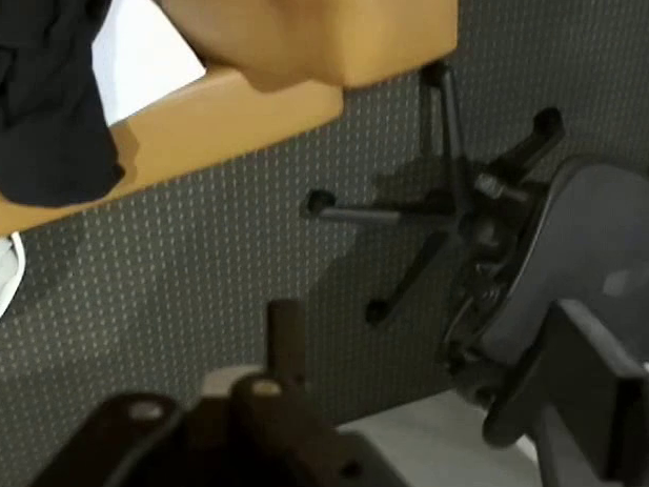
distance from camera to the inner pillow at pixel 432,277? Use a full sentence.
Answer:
The camera can't see the inner pillow from here.
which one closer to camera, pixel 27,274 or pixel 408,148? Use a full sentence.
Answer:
Of pixel 408,148 and pixel 27,274, the one nearer the lens is pixel 27,274.
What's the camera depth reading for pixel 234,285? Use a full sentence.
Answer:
Along the camera's viewing axis, pixel 234,285 is 1.83 meters out.
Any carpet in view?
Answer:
yes
